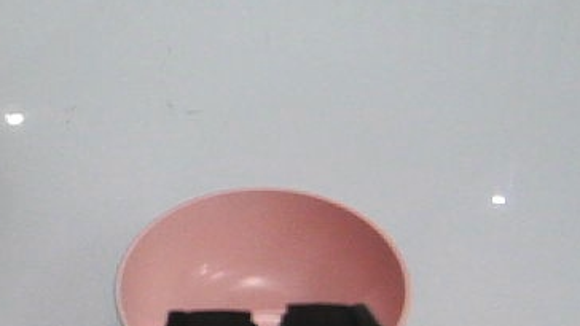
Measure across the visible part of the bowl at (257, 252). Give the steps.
Physical size ≈ 13.1 cm
Edge pixels: (118, 275), (407, 275)
Apparent size = 407 - 118 = 289 px
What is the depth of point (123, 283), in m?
0.354
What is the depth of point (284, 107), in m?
0.596
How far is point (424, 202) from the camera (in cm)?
49.7
